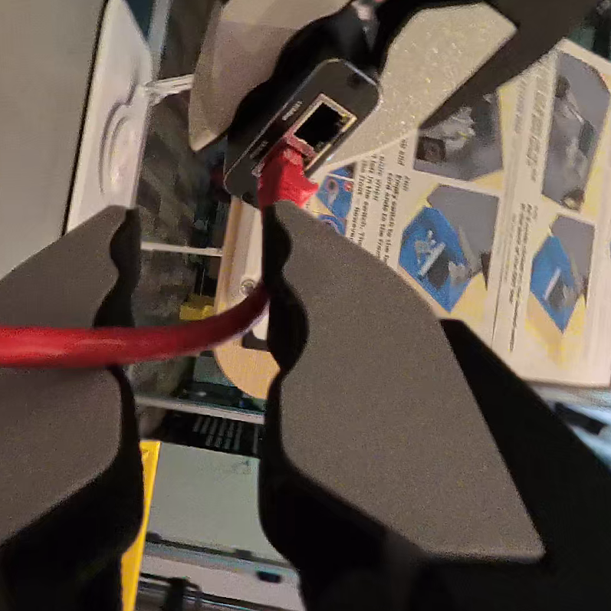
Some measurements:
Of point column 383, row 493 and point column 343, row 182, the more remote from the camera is point column 343, row 182.
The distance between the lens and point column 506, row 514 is 7 cm.
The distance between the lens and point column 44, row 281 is 10 cm.
